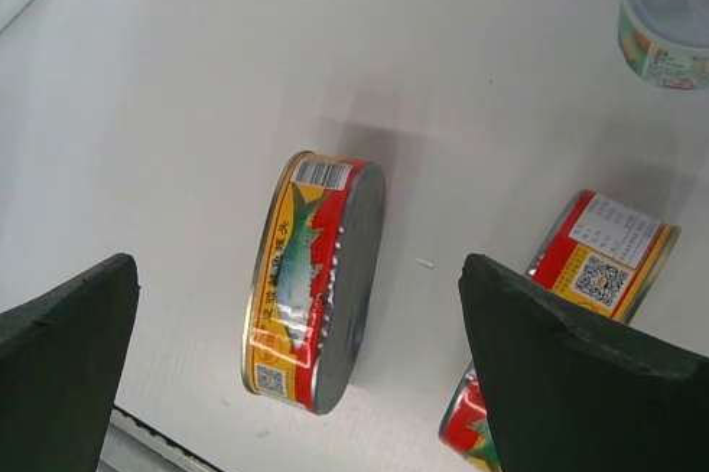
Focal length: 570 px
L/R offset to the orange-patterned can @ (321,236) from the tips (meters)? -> right by 0.011
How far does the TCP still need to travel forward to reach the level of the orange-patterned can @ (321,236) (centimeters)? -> 8.8
